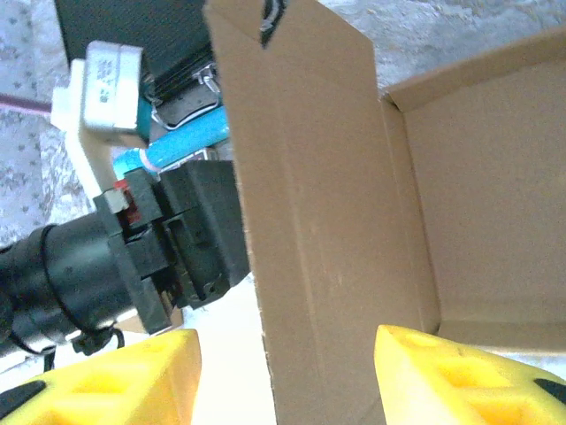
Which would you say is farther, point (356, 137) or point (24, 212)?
point (24, 212)

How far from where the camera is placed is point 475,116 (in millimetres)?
273

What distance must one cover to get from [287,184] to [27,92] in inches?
28.75

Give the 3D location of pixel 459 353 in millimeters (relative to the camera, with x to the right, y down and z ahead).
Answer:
(37, 30, 73)

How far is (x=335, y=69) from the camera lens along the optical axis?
0.611 ft

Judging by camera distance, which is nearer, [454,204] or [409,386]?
[409,386]

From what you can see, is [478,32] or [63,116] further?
[478,32]

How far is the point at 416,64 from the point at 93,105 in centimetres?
25.5

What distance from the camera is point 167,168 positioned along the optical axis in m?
0.430

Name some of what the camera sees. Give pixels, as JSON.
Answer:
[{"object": "teal cable", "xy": [190, 142]}]

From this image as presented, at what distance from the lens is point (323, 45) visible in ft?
0.585

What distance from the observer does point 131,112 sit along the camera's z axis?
0.512ft

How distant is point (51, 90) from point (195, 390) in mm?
685

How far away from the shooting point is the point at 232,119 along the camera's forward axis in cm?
12.4

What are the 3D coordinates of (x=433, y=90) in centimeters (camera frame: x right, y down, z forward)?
(12.5, -10.2, 28.8)

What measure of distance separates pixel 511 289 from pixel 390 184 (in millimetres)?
137

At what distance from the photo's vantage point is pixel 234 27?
12.9 cm

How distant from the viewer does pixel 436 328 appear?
0.286m
